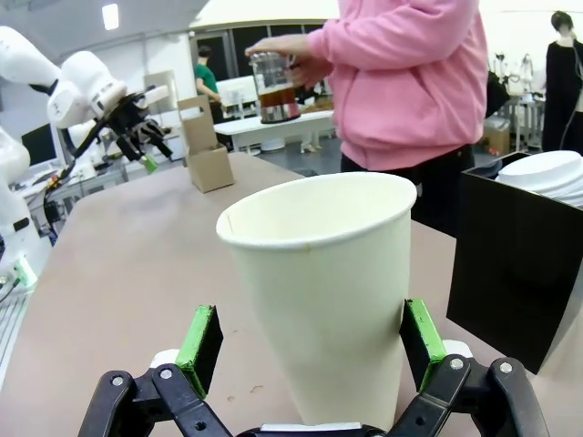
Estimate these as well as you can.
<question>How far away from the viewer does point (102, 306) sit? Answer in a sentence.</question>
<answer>The range from the camera to point (102, 306) is 37cm.</answer>
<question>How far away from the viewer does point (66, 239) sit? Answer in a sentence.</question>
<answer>The range from the camera to point (66, 239) is 62cm.</answer>
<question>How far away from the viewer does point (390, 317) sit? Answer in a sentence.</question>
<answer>The range from the camera to point (390, 317) is 12cm.</answer>
